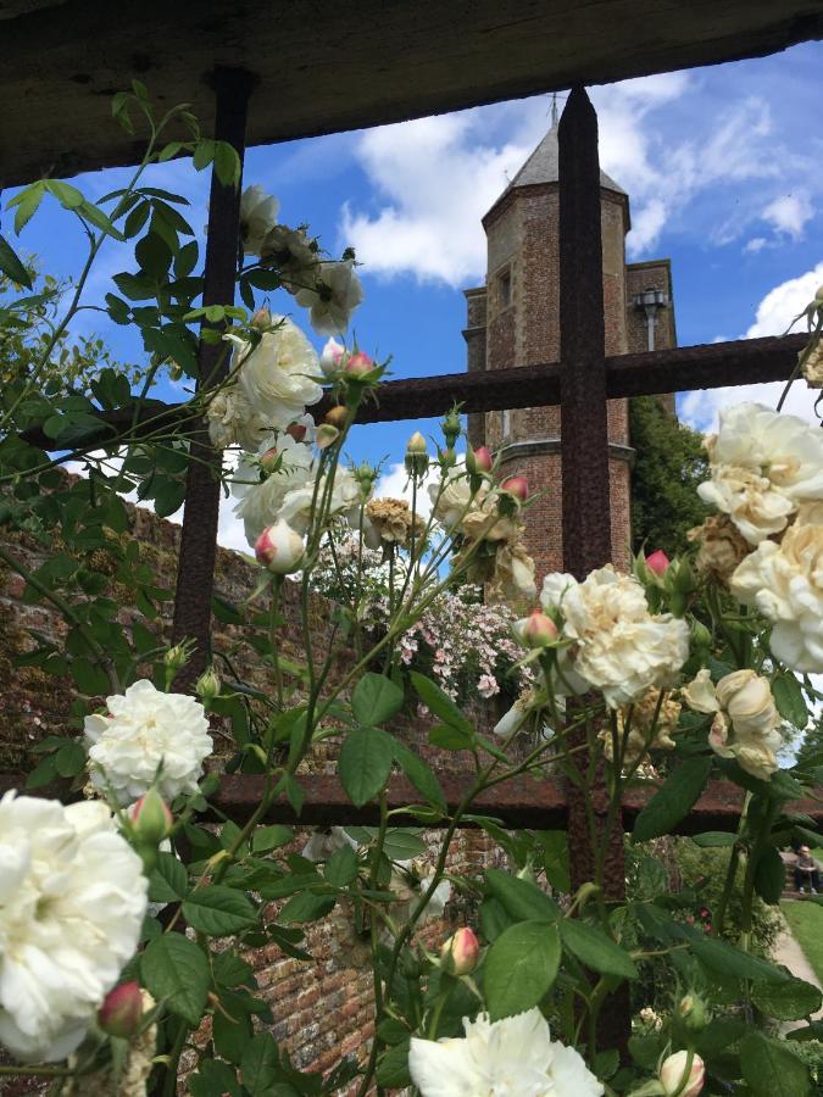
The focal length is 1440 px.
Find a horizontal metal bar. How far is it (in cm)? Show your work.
Position in the image: (523, 384)
Endpoints: (29, 439), (798, 354)
Size in the image = sqrt((798 - 29)^2 + (439 - 354)^2) = 774 px
Real size ≈ 49.2 cm
Depth = focal length * real size / size in the image = 1440 * 49.2 / 774 = 91.5 cm
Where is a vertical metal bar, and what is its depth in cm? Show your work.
Position in the image: (587, 482)
Endpoints: (579, 87), (601, 1045)
Size in the image = sqrt((601 - 579)^2 + (1045 - 87)^2) = 958 px
Real size ≈ 60.7 cm
Depth = focal length * real size / size in the image = 1440 * 60.7 / 958 = 91.2 cm
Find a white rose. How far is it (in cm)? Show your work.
Position in the image: (615, 635)
Endpoints: (546, 575), (669, 685)
Size in the image = sqrt((669 - 546)^2 + (685 - 575)^2) = 165 px
Real size ≈ 9.8 cm
Depth = focal length * real size / size in the image = 1440 * 9.8 / 165 = 85.5 cm
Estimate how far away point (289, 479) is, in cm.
90.2
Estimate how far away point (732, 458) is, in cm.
85.0
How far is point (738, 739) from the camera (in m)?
0.86
